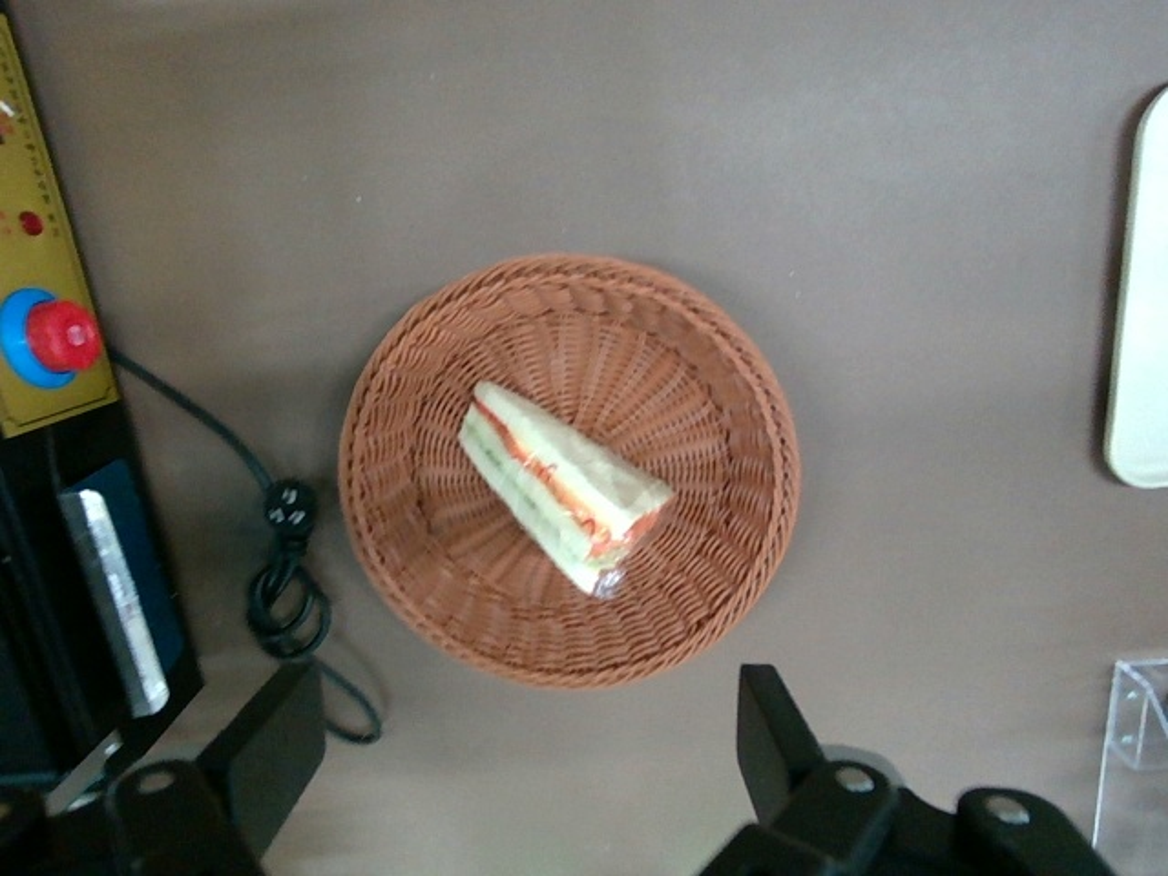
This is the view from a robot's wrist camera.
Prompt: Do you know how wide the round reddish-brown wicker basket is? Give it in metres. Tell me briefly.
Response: Approximately 0.296 meters.

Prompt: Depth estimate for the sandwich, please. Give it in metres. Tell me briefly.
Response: It's 0.422 meters away.

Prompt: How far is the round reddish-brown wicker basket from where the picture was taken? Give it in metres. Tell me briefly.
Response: About 0.458 meters from the camera.

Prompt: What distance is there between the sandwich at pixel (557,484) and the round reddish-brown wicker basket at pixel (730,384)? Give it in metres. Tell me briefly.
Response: It comes to 0.132 meters.

